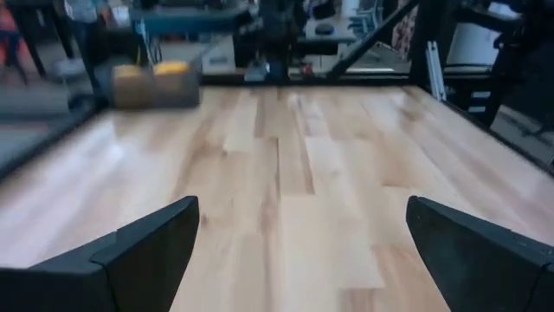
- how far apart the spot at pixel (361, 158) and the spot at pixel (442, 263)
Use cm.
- 33.9 cm
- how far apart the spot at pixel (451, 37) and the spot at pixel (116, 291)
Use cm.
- 84.1 cm
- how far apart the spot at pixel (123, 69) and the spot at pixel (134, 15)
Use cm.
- 55.2 cm
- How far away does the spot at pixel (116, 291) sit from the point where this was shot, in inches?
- 2.4 in
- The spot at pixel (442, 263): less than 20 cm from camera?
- Yes
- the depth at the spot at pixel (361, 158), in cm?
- 41.7 cm
